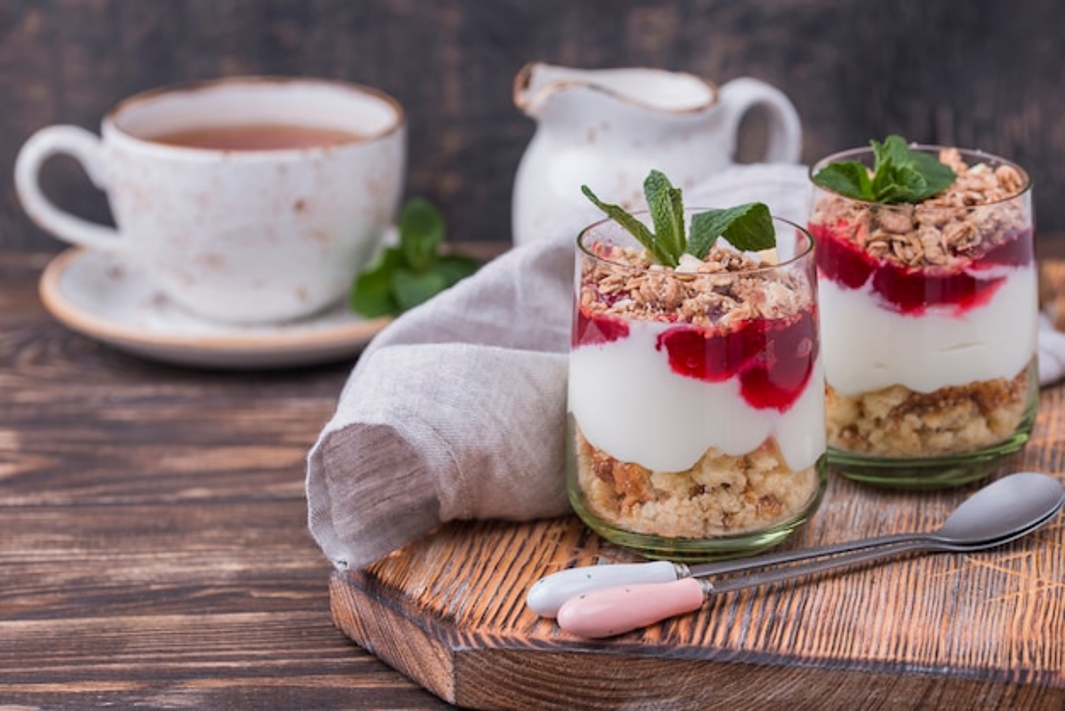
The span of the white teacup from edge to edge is 90 millimetres.
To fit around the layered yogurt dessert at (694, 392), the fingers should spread 80 millimetres.
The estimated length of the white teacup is 140 millimetres.
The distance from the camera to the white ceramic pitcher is 851 millimetres.
